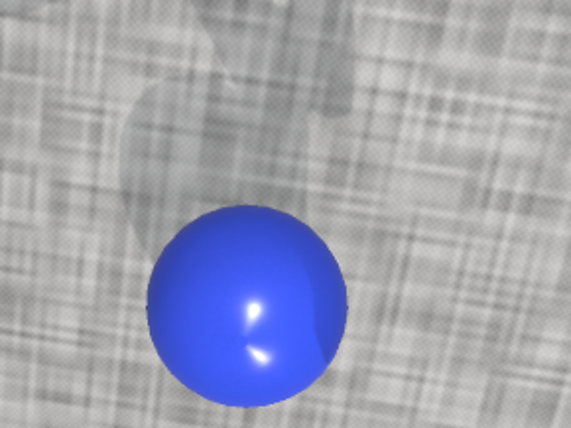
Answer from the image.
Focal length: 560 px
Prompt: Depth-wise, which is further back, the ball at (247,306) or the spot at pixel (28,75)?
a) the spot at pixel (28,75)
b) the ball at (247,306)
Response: a)

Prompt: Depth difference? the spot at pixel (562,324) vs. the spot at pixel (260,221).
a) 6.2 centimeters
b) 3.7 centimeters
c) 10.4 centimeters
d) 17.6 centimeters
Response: b)

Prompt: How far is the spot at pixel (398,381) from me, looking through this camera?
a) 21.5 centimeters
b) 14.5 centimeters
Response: b)

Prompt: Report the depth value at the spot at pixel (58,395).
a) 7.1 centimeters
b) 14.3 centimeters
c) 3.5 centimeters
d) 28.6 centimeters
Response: b)

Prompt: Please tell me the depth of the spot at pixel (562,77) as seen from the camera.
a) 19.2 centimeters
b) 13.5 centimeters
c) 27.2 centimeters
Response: b)

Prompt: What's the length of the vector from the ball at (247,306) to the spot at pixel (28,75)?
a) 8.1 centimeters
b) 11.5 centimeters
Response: a)

